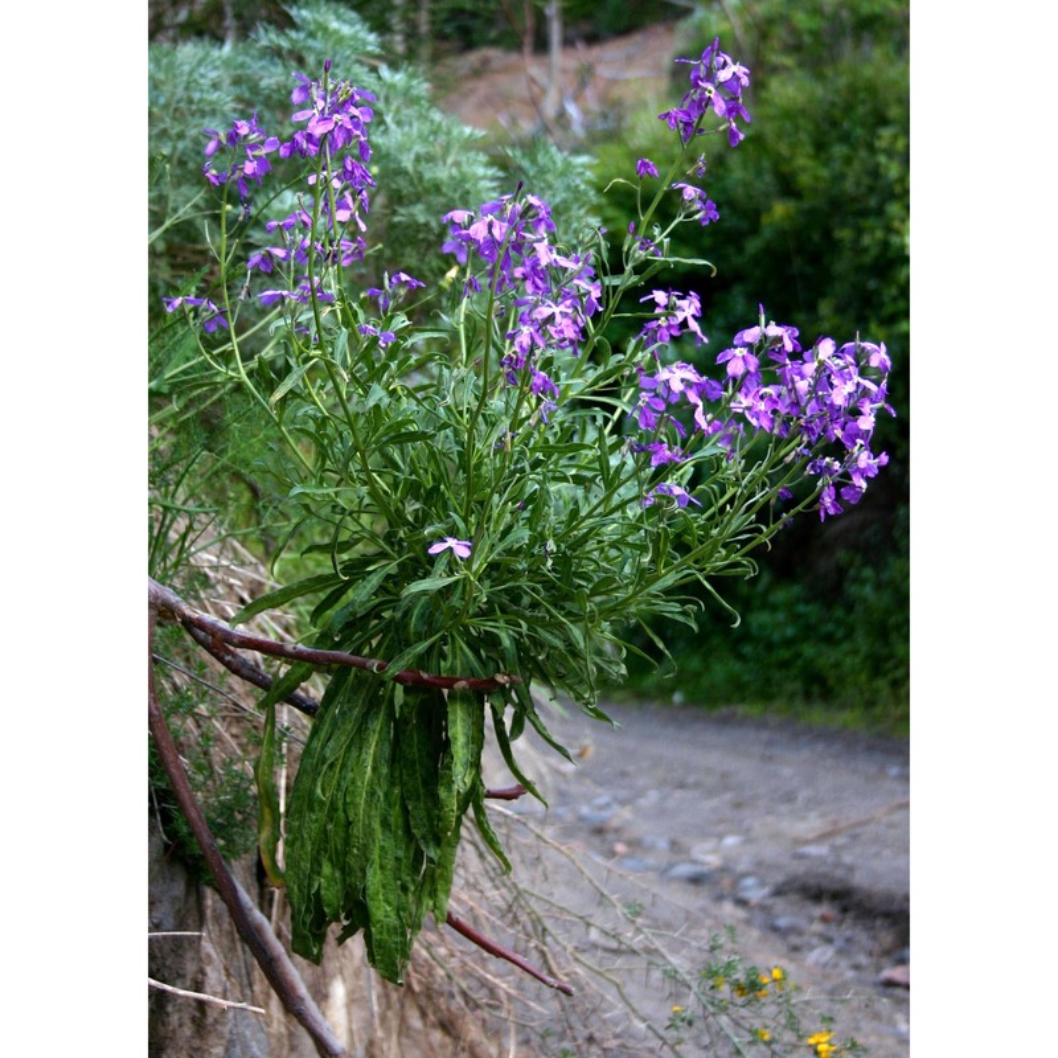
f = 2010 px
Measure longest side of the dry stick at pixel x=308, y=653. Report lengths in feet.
~0.8 feet
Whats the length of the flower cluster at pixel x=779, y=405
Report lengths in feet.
~0.6 feet
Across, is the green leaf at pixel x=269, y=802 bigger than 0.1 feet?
nope
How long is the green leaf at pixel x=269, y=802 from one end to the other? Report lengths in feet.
~0.4 feet
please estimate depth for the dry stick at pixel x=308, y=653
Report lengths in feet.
~4.5 feet
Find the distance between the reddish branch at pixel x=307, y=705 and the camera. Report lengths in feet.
~4.9 feet
